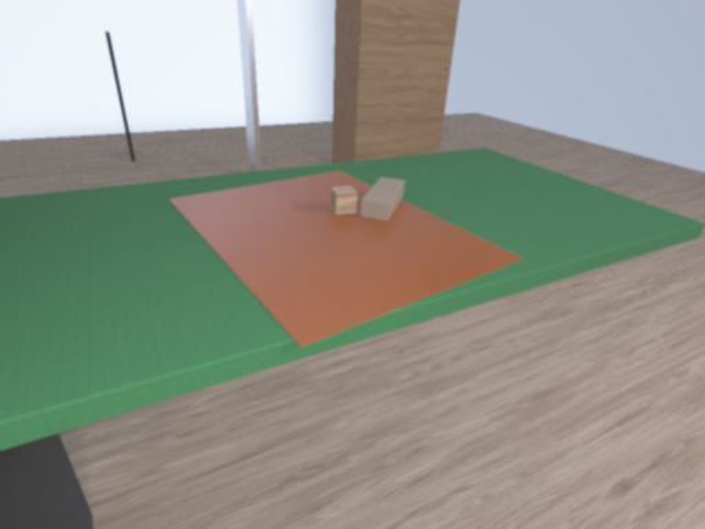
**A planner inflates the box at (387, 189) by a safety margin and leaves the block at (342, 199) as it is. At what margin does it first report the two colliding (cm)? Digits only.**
1.1

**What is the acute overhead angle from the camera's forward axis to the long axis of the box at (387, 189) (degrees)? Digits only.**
16

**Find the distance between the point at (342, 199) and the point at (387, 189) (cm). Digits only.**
8.3

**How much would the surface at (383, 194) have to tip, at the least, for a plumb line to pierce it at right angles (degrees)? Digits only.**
1

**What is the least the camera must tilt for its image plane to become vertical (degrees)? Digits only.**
29

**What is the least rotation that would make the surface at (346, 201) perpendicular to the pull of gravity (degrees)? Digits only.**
89

